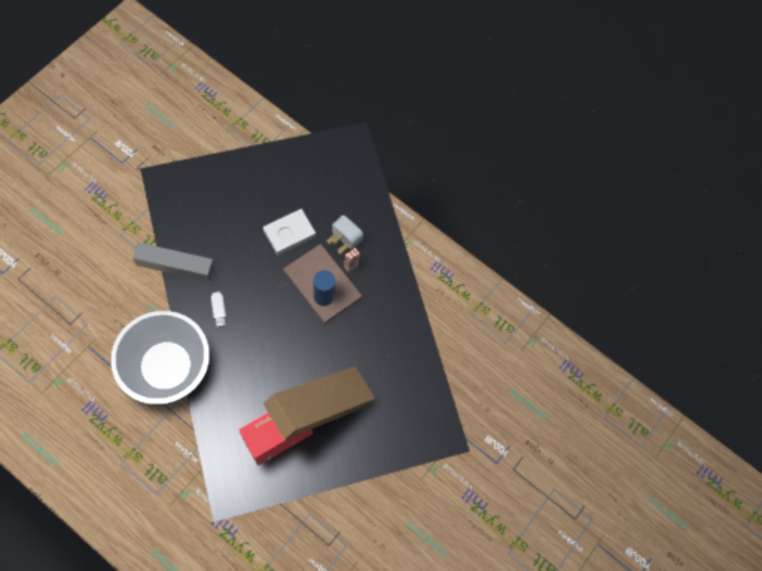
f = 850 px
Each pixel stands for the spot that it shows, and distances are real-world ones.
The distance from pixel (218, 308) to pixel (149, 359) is 12cm.
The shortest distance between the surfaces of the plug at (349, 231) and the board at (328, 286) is 1cm.
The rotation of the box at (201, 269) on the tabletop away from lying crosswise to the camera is 12°.
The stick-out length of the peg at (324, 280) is 7cm.
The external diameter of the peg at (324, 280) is 3cm.
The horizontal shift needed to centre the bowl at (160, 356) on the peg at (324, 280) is 24cm.
